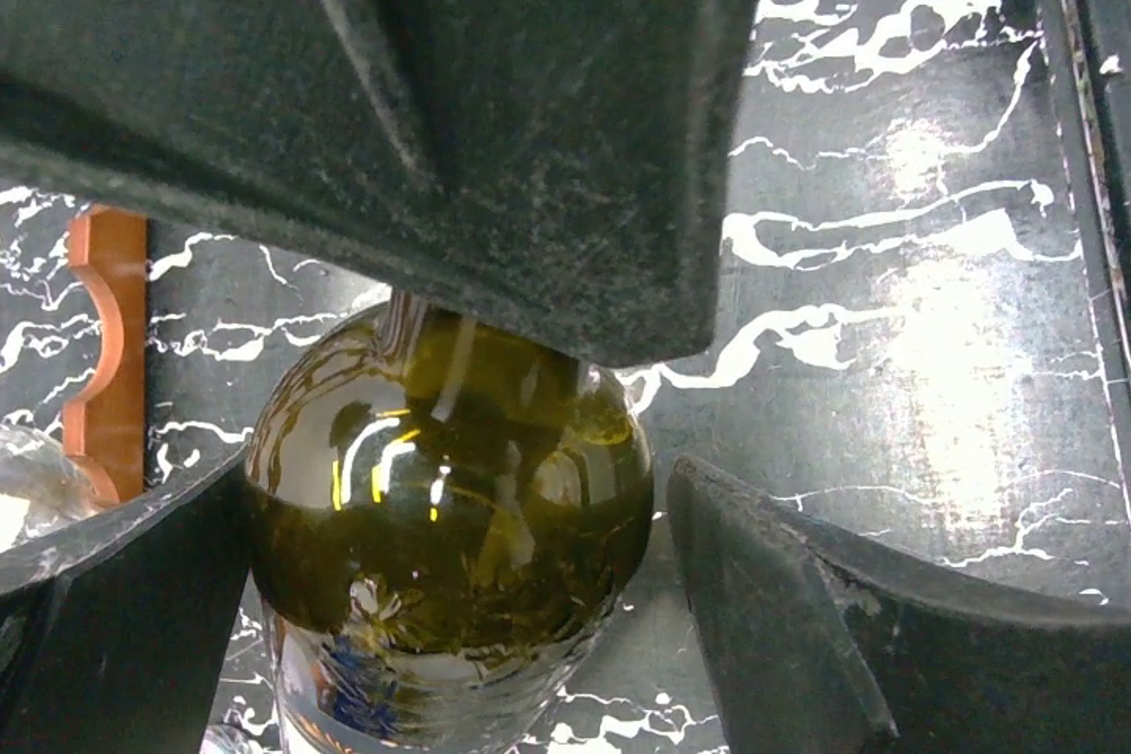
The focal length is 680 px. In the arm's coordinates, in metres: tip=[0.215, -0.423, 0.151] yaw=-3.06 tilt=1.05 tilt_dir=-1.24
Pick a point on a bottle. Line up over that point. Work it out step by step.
Bottle: at (448, 464)
Spot straight below the gripper: (460, 464)
Gap right in the image ≈ 0.020 m
Gap up in the image ≈ 0.000 m
Image right, in the arm's axes = (cos(yaw), sin(yaw)) = (cos(-3.06), sin(-3.06)) = (-0.997, -0.082)
Image up, in the arm's axes = (-sin(yaw), cos(yaw)) = (0.082, -0.997)
Move = gap right × image right + gap up × image up = 0.020 × (-0.997, -0.082) + 0.000 × (0.082, -0.997) = (-0.020, -0.002) m
Goal = tip + move = (0.215, -0.423) + (-0.020, -0.002) = (0.195, -0.425) m
Length of the move = √((-0.020)² + (-0.002)²) = 0.02010 m
Lined up before the move (within 0.02 m)? 0.02010 ≥ 0.02, so no
